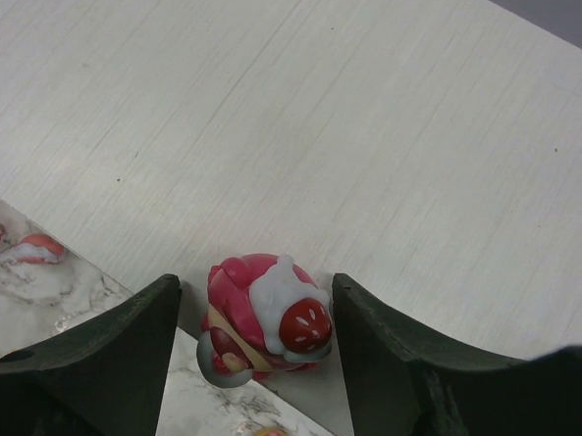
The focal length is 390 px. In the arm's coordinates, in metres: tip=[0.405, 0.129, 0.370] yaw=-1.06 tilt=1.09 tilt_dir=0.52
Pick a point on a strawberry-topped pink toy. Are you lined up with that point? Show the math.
Strawberry-topped pink toy: at (266, 321)
Where the gripper would land if lowered straight down: (254, 281)
Error right in the picture ≈ 0.005 m
Error up in the picture ≈ -0.014 m
Picture right, in the arm's axes = (cos(yaw), sin(yaw)) = (cos(-1.06), sin(-1.06)) = (0.489, -0.872)
Picture up, in the arm's axes = (-sin(yaw), cos(yaw)) = (0.872, 0.489)
Move = error right × picture right + error up × picture up = 0.005 × (0.489, -0.872) + (-0.014) × (0.872, 0.489) = (-0.010, -0.011) m
Target = tip + move = (0.405, 0.129) + (-0.010, -0.011) = (0.395, 0.118) m
Length of the move = √((-0.010)² + (-0.011)²) = 0.015 m
Lined up (within 0.02 m)? 0.015 < 0.02, so yes
